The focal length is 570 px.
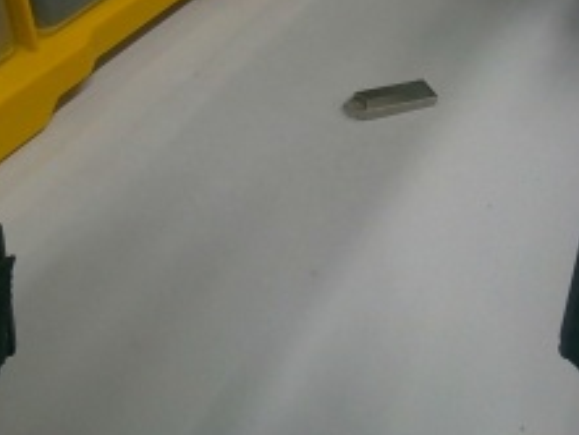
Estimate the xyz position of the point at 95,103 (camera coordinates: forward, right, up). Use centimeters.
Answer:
(21.8, -7.7, 4.5)

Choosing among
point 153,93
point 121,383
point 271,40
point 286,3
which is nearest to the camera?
point 121,383

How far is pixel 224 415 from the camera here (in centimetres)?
15.3

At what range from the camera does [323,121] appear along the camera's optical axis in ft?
0.75

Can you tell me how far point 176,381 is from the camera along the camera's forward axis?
0.16 m

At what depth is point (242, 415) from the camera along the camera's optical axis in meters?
0.15

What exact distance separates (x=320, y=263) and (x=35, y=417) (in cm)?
9.6

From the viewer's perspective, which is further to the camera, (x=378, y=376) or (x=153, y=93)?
(x=153, y=93)

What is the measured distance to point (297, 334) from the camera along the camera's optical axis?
171 mm

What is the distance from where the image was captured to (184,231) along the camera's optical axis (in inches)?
7.39

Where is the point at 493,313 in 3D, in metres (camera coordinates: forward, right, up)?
(0.186, 0.064, -0.030)

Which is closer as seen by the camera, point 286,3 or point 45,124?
point 45,124

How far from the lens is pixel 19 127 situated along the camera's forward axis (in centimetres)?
19.2

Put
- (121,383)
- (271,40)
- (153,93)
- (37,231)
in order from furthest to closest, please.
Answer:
(271,40), (153,93), (37,231), (121,383)

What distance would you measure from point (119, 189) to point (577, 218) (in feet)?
0.54

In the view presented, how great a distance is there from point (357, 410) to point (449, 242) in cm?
7.1

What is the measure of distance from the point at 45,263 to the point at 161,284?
0.04 meters

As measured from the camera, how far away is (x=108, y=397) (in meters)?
0.15

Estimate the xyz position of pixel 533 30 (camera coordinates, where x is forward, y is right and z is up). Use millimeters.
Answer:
(292, 120, 93)

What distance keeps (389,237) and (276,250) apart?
4.0 cm

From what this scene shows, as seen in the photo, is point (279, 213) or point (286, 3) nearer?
point (279, 213)

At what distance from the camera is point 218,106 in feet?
0.75

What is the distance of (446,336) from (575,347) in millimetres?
96
